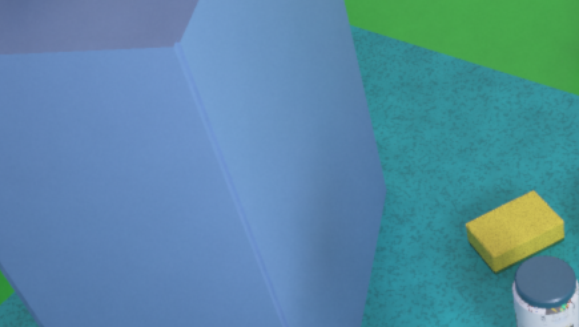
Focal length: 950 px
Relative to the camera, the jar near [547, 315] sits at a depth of 1077 millimetres.
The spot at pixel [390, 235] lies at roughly 1379 millimetres from the camera.
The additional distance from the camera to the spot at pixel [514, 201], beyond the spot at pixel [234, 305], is 363 millimetres.
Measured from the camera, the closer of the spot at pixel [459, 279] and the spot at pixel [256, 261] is the spot at pixel [256, 261].
